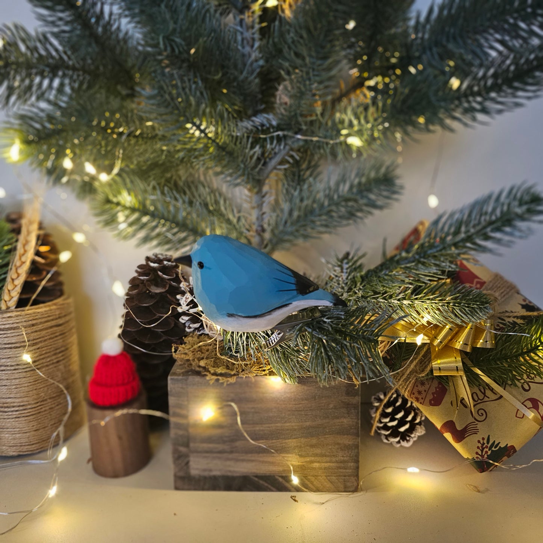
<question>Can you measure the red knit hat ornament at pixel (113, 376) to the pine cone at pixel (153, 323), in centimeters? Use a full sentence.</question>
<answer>Measured point to point, the red knit hat ornament at pixel (113, 376) and the pine cone at pixel (153, 323) are 4.7 cm apart.</answer>
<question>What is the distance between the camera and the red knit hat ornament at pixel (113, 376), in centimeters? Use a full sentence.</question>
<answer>From where the picture was taken, the red knit hat ornament at pixel (113, 376) is about 47.0 cm away.</answer>
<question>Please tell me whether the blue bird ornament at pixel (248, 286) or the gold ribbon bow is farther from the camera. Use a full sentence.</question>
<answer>Of the two, the blue bird ornament at pixel (248, 286) and the gold ribbon bow, the farther is the gold ribbon bow.</answer>
